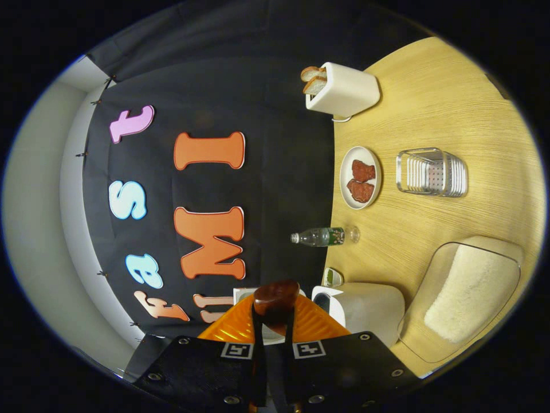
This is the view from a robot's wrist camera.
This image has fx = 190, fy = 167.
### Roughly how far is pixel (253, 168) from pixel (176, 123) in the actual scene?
41 cm.

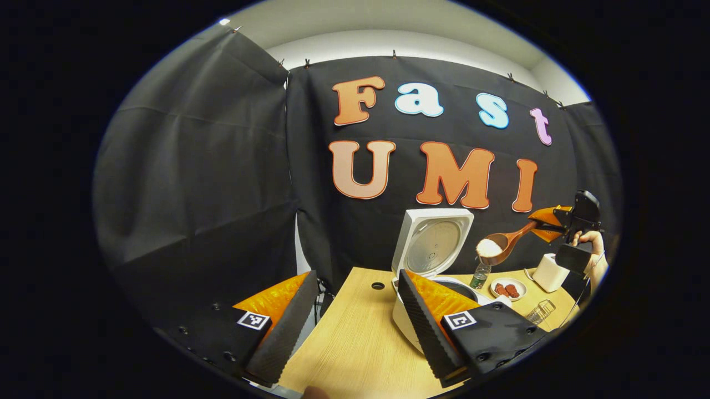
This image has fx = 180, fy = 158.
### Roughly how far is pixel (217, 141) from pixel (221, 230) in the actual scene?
34 cm.

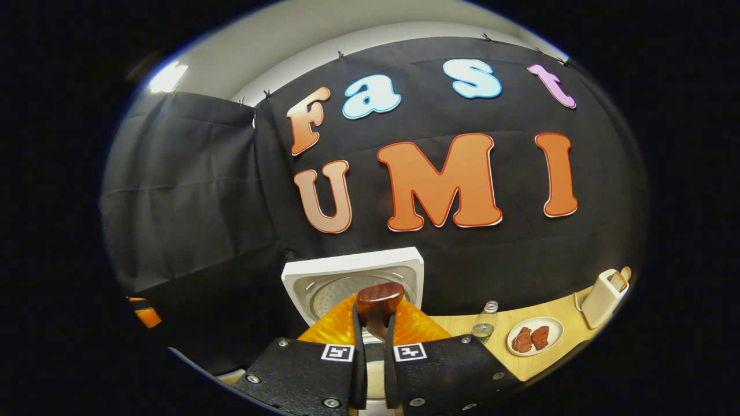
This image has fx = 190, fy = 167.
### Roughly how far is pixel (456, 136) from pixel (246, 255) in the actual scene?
94 cm.

